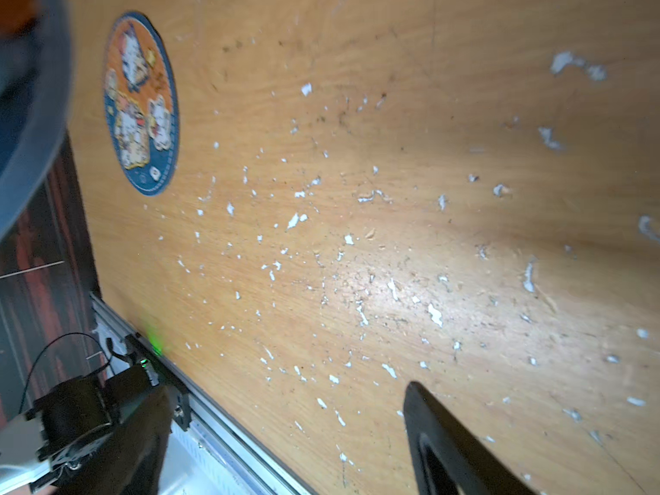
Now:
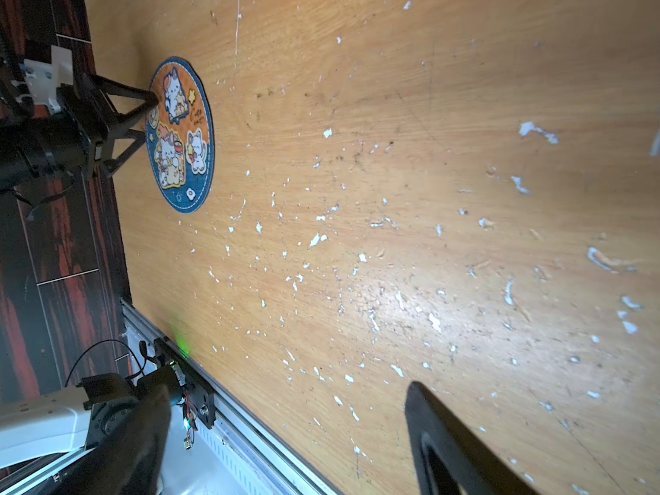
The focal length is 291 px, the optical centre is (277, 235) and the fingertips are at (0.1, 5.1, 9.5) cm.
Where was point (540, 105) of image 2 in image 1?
[580, 28]
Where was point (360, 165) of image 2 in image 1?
[345, 127]
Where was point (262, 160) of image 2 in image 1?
[232, 128]
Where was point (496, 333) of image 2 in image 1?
[511, 327]
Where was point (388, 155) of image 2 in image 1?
[380, 112]
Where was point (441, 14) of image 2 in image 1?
out of view
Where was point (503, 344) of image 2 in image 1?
[519, 340]
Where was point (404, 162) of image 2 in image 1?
[399, 119]
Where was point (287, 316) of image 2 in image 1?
[264, 309]
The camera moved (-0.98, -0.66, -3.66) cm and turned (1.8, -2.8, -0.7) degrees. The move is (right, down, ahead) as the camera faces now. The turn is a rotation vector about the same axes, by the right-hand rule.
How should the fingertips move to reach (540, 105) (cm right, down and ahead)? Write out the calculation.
Same point in image 1: (580, 28)
Lens distortion: small
Corrected for the turn = (580, 28) rotated by (-1.8, 2.8, 0.7) degrees = (607, 35)
Shift in y = 35 - 105 = -70 px
Pixels from centre = 35 - 235 = -200 px
Depth = (focal length × move down - pixels from centre × move ahead) / shift = (291 × (-0.66) - (-200) × (-3.66)) / (-70) = (-192.06 - 732) / (-70) = -924.06 / (-70) = 13.2 cm
Right of the camera ≈ 11.9 cm
Down from the camera ≈ -5.5 cm
Offset = (right, down, depth) - fingertips = (11.9, -5.5, 13.2) - (0.1, 5.1, 9.5) = (11.8, -10.6, 3.7) cm
Between the fingers? no
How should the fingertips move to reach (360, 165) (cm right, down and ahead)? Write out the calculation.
Same point in image 1: (345, 127)
Lens distortion: small
Corrected for the turn = (345, 127) rotated by (-1.8, 2.8, 0.7) degrees = (361, 137)
Shift in y = 137 - 165 = -28 px
Pixels from centre = 137 - 235 = -98 px
Depth = (focal length × move down - pixels from centre × move ahead) / shift = (291 × (-0.66) - (-98) × (-3.66)) / (-28) = (-192.06 - 358.68) / (-28) = -550.74 / (-28) = 19.7 cm
Right of the camera ≈ 5.6 cm
Down from the camera ≈ -4.4 cm
Offset = (right, down, depth) - fingertips = (5.6, -4.4, 19.7) - (0.1, 5.1, 9.5) = (5.5, -9.5, 10.2) cm
Between the fingers? no
